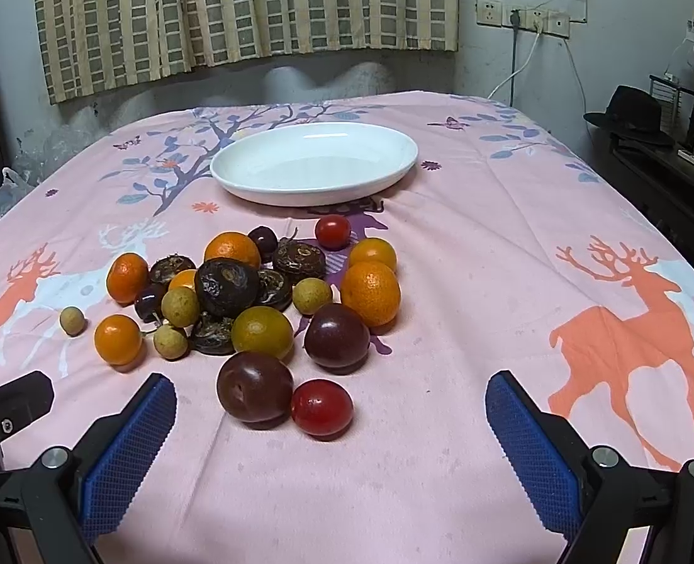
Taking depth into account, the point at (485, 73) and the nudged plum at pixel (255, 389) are 125 centimeters apart.
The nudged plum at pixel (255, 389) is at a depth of 19 centimeters.
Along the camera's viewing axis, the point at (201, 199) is 44 centimeters out.
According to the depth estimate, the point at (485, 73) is 107 centimeters from the camera.
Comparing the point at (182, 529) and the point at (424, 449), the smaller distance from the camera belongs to the point at (182, 529).
